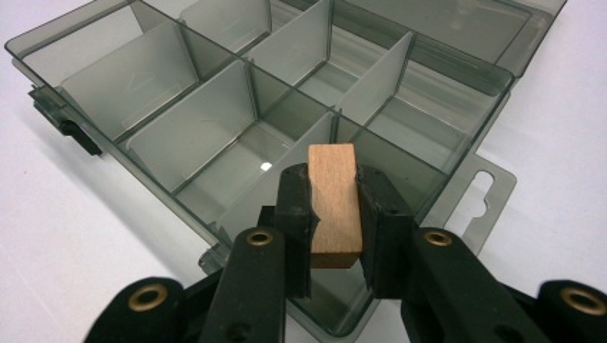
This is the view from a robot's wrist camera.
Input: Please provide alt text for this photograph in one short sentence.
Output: A black gripper holds a small wooden block above an open, translucent grey compartment box.
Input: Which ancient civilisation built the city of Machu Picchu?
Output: The Inca civilisation
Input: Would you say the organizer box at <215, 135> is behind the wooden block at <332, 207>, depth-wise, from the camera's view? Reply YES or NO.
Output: YES
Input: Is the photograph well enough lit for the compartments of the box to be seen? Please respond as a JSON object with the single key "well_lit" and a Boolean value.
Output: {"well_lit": true}
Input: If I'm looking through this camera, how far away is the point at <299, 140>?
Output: approx. 10.2 cm
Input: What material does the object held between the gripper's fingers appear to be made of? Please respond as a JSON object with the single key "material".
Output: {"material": "wood"}
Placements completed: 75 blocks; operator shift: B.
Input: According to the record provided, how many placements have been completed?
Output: 75 blocks
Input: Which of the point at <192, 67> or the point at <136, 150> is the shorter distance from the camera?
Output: the point at <136, 150>
